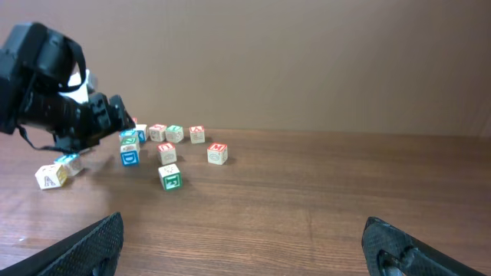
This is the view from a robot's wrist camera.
[request] right of the claw: the arch-letter cube @ [217, 149]?
[reply] no
[request] Please report the left/right offset of the pale cube @ [51, 175] from the gripper. I need it in inches. Roughly is fine.
[reply] Around 13 inches to the left.
[request] Along the direction of approach, how far does the arch-letter cube @ [217, 149] lie ahead of the tips in inches? Roughly is fine.
[reply] Looks like 14 inches.
[request] Is the pale cube @ [51, 175] beyond where the jaws end up after a 6 inches advance along their pointing direction?
[reply] yes
